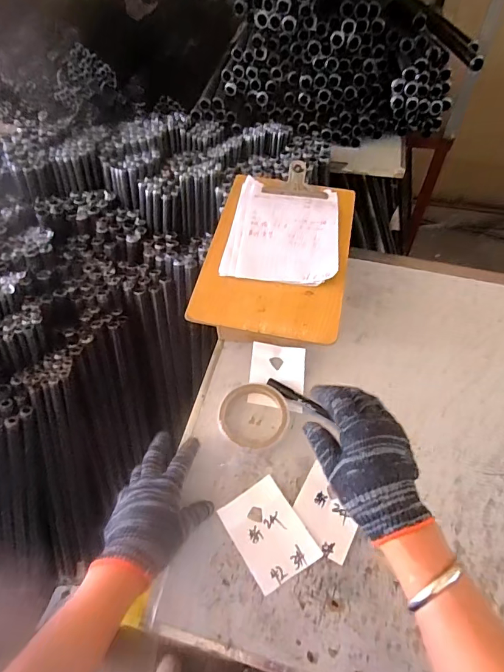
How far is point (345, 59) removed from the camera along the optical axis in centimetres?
74.6

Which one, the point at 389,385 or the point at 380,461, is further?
the point at 389,385

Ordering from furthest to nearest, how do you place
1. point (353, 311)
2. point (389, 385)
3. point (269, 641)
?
point (353, 311)
point (389, 385)
point (269, 641)

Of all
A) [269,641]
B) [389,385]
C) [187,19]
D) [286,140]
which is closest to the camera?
[269,641]

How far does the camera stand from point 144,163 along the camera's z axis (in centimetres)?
82.7

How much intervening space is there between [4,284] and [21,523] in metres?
0.45

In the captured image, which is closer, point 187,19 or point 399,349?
point 399,349

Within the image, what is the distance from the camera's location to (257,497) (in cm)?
50.0

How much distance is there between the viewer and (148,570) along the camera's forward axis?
39.0 centimetres

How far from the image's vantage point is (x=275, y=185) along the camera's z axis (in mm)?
632

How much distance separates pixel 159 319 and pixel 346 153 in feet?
1.70

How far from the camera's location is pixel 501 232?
5.751 feet

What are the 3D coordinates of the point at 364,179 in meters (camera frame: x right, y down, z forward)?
(0.347, -0.480, 1.254)

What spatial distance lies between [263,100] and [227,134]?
0.10m

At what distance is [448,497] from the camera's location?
503 millimetres

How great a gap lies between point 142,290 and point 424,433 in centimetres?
55.3

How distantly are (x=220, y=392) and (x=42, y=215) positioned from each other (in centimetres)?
54.1

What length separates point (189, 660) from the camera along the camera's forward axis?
103.6 cm

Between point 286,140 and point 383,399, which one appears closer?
point 383,399

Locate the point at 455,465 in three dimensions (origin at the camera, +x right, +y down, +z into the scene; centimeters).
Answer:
(25.8, 16.5, 51.9)

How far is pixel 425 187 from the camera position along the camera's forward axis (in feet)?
3.46

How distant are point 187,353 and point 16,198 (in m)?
0.49

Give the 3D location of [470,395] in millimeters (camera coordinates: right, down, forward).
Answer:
(305, 83, 571)
